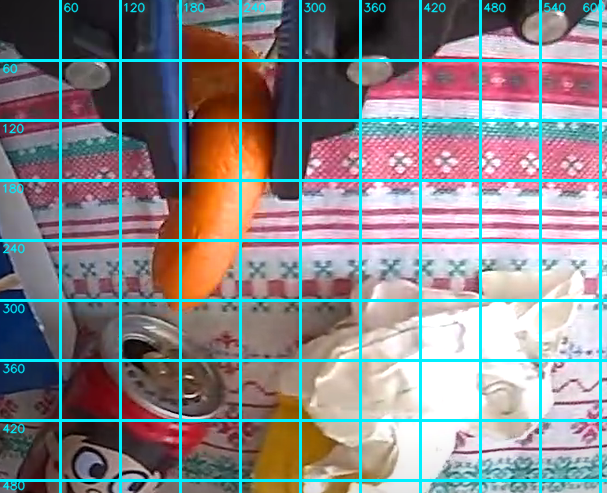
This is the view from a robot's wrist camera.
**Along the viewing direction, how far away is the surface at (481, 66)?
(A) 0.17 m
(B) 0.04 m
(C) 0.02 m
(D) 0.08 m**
A

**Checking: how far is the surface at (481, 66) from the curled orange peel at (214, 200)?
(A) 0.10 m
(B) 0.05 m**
A

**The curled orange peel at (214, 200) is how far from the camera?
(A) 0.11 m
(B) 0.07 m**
A

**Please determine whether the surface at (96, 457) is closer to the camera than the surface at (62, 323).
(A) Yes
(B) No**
A

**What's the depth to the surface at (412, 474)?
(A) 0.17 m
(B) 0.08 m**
A

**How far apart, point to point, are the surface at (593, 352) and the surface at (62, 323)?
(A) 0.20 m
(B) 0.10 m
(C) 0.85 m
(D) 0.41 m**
A

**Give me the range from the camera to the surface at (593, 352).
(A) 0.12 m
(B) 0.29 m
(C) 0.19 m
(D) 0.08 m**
C

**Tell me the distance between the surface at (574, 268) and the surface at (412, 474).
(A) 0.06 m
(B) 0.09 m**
B

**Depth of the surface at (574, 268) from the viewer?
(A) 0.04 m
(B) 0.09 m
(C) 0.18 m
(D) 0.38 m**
C

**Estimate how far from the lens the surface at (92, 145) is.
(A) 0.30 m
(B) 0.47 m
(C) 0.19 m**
C

